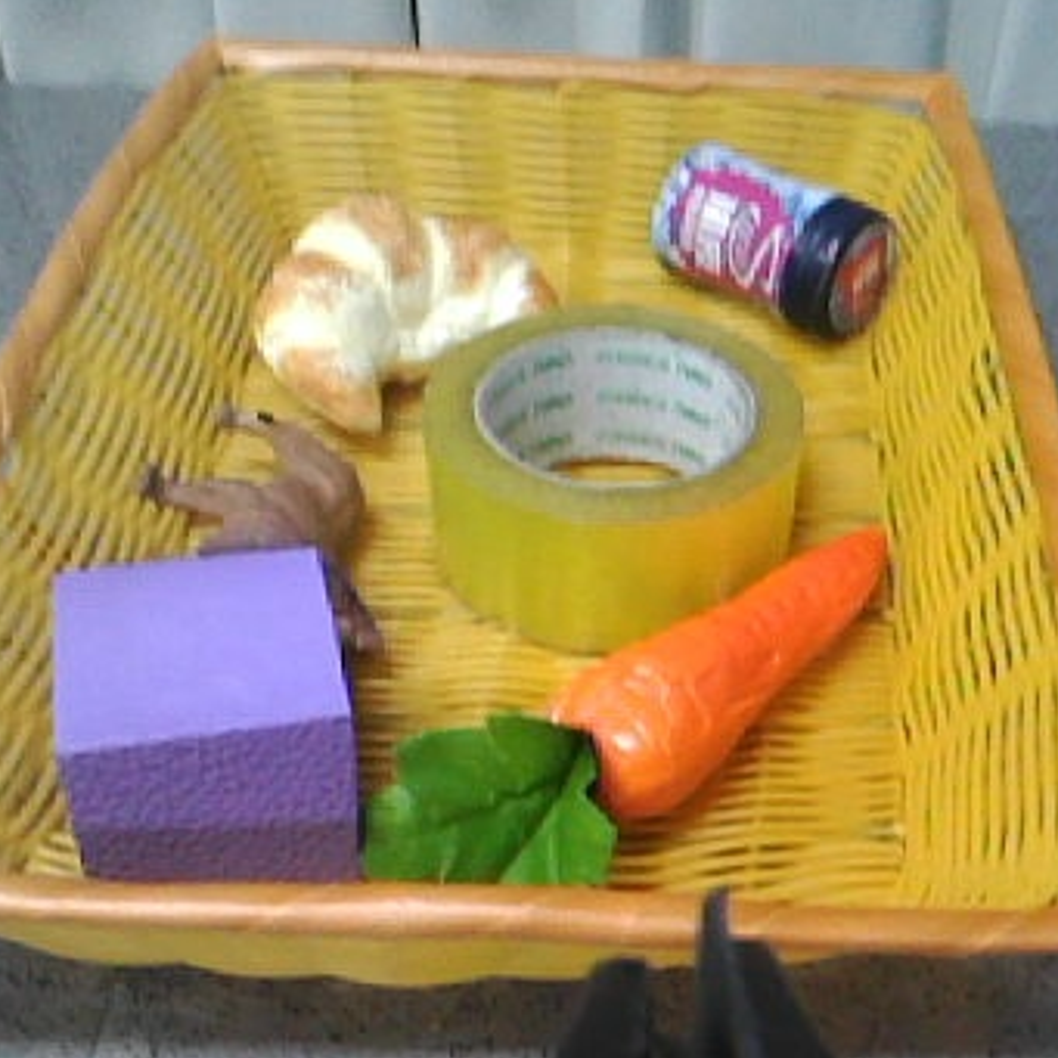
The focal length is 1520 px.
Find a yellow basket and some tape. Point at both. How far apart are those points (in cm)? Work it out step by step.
Yellow basket: at (935, 795), depth ≈ 37.9 cm
Tape: at (584, 553), depth ≈ 40.5 cm
Offset across the image ≈ 10.8 cm
Depth offset = 40.5 − 37.9 = 2.6 cm
Total distance = √(offset across the image² + depth offset²) = √(10.8² + 2.6²) = 11.1 cm
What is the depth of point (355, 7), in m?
0.674
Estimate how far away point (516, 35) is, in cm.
68.3
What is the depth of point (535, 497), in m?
0.405
